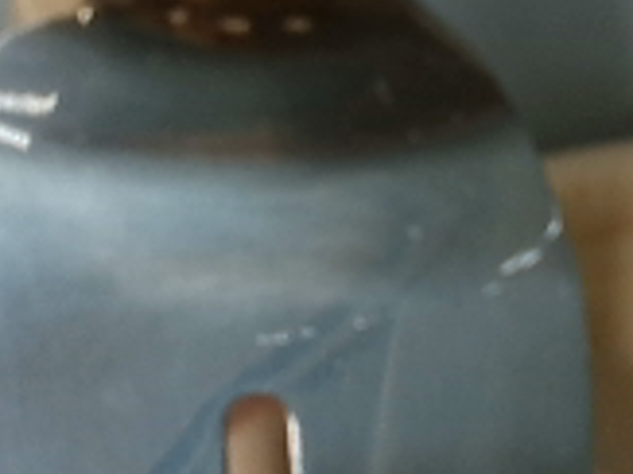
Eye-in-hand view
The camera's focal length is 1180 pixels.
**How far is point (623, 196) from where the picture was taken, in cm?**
That's 10.8 centimeters.

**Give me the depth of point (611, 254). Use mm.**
That's 109 millimeters.

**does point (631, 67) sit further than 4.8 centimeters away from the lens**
Yes.

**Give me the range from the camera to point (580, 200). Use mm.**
It's about 108 millimeters away.

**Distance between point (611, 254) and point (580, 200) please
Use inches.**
Looks like 0.2 inches.

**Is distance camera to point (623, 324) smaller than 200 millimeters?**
Yes.

